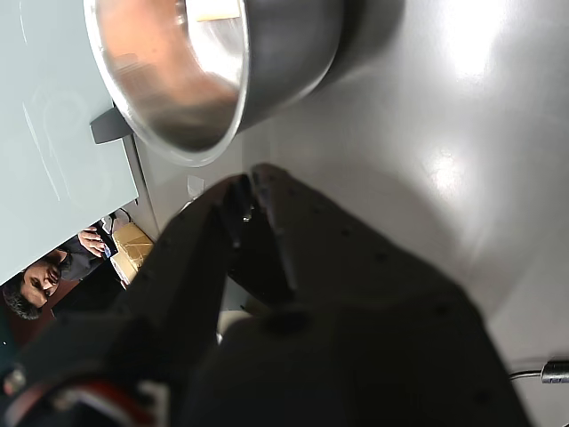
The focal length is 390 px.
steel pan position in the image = 179,80
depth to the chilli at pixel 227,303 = can't see any chilli
